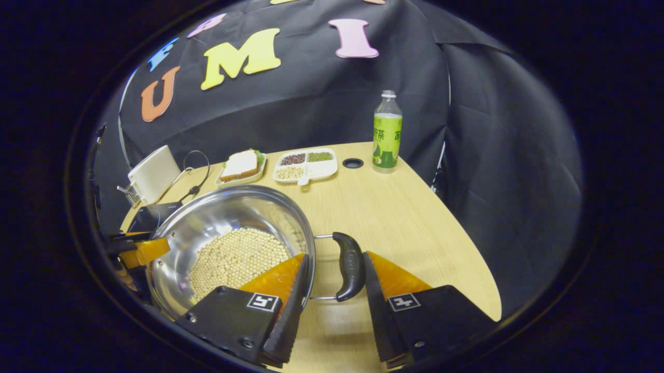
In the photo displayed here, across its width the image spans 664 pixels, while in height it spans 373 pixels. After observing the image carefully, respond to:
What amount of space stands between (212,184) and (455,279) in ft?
2.023

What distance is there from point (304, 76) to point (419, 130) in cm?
56.3

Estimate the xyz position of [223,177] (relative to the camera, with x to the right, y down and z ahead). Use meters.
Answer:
(-0.294, -0.041, 0.375)

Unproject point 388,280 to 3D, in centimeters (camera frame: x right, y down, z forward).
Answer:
(3.6, 6.6, 8.9)

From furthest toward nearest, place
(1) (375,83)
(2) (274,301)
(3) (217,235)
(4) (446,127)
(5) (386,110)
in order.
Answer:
1. (4) (446,127)
2. (1) (375,83)
3. (5) (386,110)
4. (3) (217,235)
5. (2) (274,301)

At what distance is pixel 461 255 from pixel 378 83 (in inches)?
27.58

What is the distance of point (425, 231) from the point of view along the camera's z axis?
0.230 meters

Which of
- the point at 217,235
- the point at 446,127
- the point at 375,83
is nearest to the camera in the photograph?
the point at 217,235

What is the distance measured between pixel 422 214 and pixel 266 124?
0.641 metres

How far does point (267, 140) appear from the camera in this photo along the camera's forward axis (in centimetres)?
63.1

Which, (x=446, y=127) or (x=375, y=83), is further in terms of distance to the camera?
(x=446, y=127)

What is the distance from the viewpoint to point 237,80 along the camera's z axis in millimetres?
442

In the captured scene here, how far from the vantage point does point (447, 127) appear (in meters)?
0.593

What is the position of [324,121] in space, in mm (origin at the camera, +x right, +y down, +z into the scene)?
(-33, -320, 622)

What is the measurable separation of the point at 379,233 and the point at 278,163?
34.5cm

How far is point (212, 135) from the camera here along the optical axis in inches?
21.80

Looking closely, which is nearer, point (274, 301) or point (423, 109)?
point (274, 301)

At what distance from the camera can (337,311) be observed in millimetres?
148

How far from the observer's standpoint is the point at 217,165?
1.670ft

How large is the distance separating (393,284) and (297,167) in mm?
387

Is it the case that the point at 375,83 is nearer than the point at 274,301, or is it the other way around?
the point at 274,301

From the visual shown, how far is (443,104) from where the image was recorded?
21.48 inches

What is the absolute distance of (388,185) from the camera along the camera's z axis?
34.0cm
